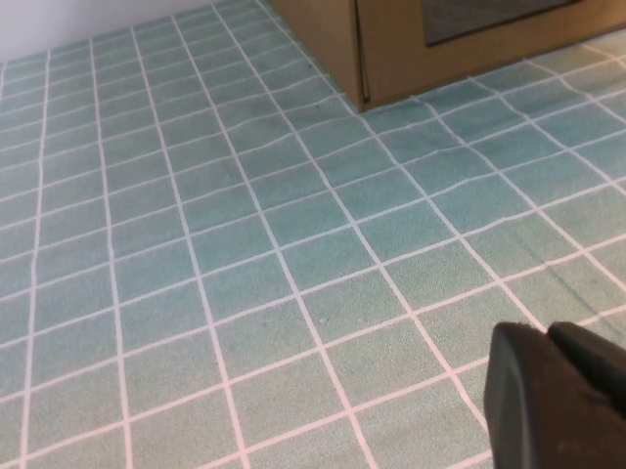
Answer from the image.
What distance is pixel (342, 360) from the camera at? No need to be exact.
28 centimetres
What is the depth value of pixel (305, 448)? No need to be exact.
25 centimetres
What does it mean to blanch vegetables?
Boil them briefly, then cool them quickly
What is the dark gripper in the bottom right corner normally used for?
It is used for grasping and holding objects.
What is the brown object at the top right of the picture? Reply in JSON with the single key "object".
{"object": "box"}
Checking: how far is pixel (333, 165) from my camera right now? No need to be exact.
40 centimetres
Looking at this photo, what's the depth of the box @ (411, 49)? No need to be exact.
42 centimetres
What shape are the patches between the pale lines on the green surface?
They are four-sided, like squares seen at an angle.
